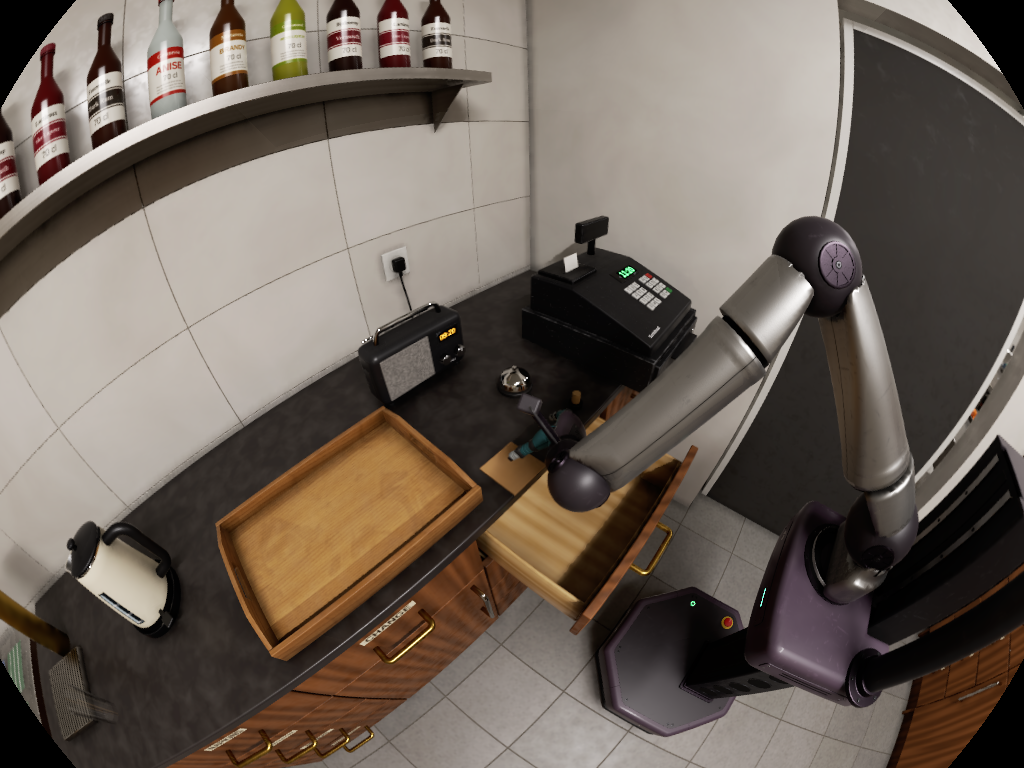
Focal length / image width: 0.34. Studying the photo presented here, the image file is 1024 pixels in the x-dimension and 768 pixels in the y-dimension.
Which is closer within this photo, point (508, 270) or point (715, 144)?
point (715, 144)

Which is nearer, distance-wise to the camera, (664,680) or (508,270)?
(664,680)

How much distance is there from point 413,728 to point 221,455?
112.0 centimetres

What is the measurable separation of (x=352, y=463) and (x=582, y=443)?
503mm

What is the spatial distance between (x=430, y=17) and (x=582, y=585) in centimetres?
136.3

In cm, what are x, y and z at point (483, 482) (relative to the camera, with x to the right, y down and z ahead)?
(-5.3, 18.4, 63.4)

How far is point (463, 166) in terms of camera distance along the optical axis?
0.938 metres

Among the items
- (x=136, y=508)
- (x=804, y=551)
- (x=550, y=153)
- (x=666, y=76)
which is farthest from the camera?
(x=550, y=153)

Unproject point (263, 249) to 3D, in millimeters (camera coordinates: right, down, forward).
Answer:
(-572, -309, 623)

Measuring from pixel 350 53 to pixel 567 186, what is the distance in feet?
2.777

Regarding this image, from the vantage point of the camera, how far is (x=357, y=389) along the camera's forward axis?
2.779 feet

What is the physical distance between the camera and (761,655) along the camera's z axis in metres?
0.266

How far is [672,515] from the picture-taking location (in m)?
1.450

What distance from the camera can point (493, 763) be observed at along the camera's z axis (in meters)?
0.685

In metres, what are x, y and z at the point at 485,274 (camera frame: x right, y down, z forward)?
(-0.097, -0.401, 1.237)

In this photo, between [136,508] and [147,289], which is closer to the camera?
[147,289]

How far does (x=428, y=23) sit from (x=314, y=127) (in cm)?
38.2

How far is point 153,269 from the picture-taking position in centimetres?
42.5

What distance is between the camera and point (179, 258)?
467 mm

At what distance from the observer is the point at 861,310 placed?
193mm

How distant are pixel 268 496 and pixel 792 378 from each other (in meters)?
1.560

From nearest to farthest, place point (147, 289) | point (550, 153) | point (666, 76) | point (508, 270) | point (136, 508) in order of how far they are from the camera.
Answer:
point (147, 289)
point (136, 508)
point (666, 76)
point (550, 153)
point (508, 270)

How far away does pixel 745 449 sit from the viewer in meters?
1.239
